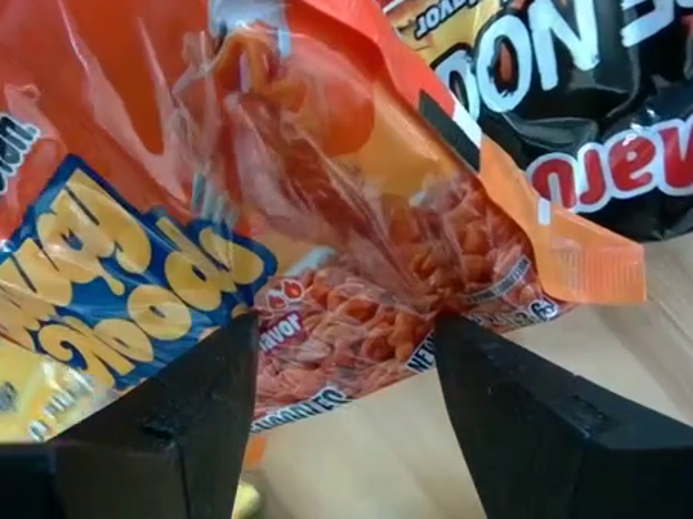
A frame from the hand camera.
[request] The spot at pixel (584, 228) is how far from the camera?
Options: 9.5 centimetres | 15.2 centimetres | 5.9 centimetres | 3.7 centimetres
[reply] 9.5 centimetres
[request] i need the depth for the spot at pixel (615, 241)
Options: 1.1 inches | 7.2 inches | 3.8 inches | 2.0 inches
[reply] 3.8 inches
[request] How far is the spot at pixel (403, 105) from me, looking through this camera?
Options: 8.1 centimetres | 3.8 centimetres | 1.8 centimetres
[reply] 8.1 centimetres
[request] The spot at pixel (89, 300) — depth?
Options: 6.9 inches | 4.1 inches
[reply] 4.1 inches
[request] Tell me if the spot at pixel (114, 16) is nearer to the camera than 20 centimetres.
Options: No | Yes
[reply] Yes
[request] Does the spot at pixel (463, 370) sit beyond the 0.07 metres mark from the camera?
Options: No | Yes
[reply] Yes
